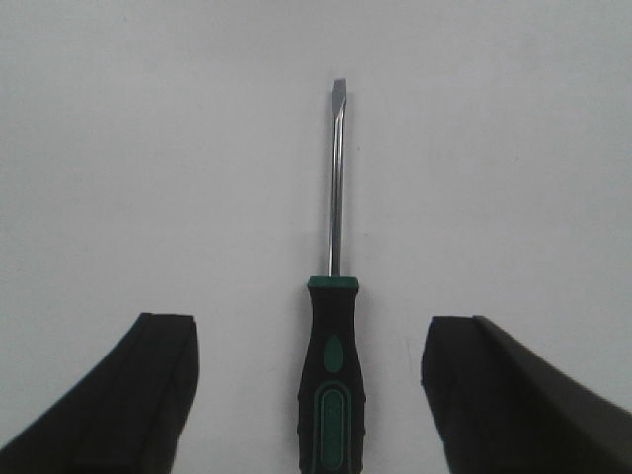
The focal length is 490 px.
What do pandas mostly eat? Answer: Pandas mostly eat bamboo.
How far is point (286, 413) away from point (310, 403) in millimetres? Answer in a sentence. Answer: The real-world distance between point (286, 413) and point (310, 403) is approximately 29 mm.
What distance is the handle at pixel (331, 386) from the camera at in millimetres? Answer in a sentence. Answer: The picture puts the handle at pixel (331, 386) at a depth of 225 mm.
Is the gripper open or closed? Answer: It is open.
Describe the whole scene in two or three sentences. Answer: A flathead screwdriver with a black and green handle lies on a plain, pale surface, its metal tip pointing toward the top of the photo. Two dark, blurry gripper fingers reach in from the bottom corners, one on each side of the handle. Nothing else is on the surface.
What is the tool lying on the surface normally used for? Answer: Turning slotted screws.
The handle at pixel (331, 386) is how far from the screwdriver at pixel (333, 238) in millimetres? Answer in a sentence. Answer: The actual distance between the screwdriver at pixel (333, 238) and the handle at pixel (331, 386) is close to 72 mm.
